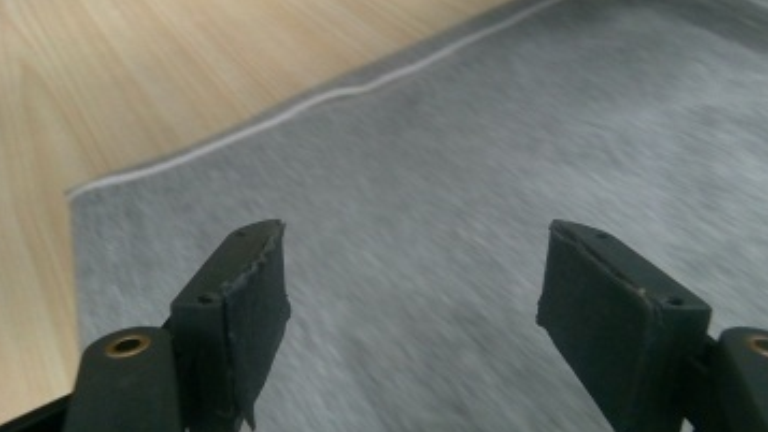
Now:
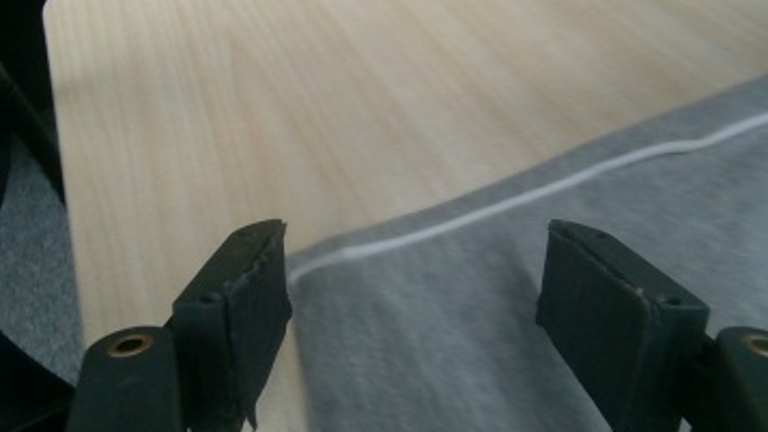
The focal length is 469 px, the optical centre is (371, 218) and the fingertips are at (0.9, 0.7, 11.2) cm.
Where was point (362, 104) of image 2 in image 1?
[121, 100]
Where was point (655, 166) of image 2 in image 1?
[331, 107]
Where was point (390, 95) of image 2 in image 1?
[143, 91]
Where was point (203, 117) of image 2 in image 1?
out of view
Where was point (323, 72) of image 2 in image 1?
[94, 80]
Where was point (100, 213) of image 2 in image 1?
out of view
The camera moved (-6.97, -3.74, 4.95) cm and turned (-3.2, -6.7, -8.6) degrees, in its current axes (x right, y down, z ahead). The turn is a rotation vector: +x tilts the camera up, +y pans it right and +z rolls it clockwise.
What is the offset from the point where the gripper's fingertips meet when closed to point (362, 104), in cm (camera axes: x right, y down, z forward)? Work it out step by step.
Match in image 1: (121, 100)
Lens distortion: small
Corrected for the turn = (121, 100) rotated by (3.2, 6.7, 8.6) degrees = (205, 47)
Parallax in x = 205 − 362 = -157 px
Pixels from centre = 205 − 371 = -166 px
Depth = (focal length × move right − pixels from centre × move ahead) / parallax = (469 × (-6.97) − (-166) × 4.95) / (-157) = (-3268.93 − (-821.7)) / (-157) = -2447.23 / (-157) = 15.6 cm
Right of the camera = (x − centre x) × depth / focal length = (362 − 371) × 15.6 / 469 = -0.3 cm
Down from the camera = (y − centre y) × depth / focal length = (104 − 218) × 15.6 / 469 = -3.8 cm
Offset = (right, down, depth) − fingertips = (-0.3, -3.8, 15.6) − (0.9, 0.7, 11.2) = (-1.2, -4.5, 4.4) cm
Would closing now pinch that exact spot? no
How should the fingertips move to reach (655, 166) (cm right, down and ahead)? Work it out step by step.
Match in image 1: (331, 107)
Lens distortion: small
Corrected for the turn = (331, 107) rotated by (3.2, 6.7, 8.6) degrees = (405, 78)
Parallax in x = 405 − 655 = -250 px
Pixels from centre = 405 − 371 = 34 px
Depth = (focal length × move right − pixels from centre × move ahead) / parallax = (469 × (-6.97) − 34 × 4.95) / (-250) = (-3268.93 − 168.3) / (-250) = -3437.23 / (-250) = 13.7 cm
Right of the camera = (x − centre x) × depth / focal length = (655 − 371) × 13.7 / 469 = 8.3 cm
Down from the camera = (y − centre y) × depth / focal length = (166 − 218) × 13.7 / 469 = -1.5 cm
Offset = (right, down, depth) − fingertips = (8.3, -1.5, 13.7) − (0.9, 0.7, 11.2) = (7.4, -2.2, 2.5) cm
Would closing now pinch that exact spot? no
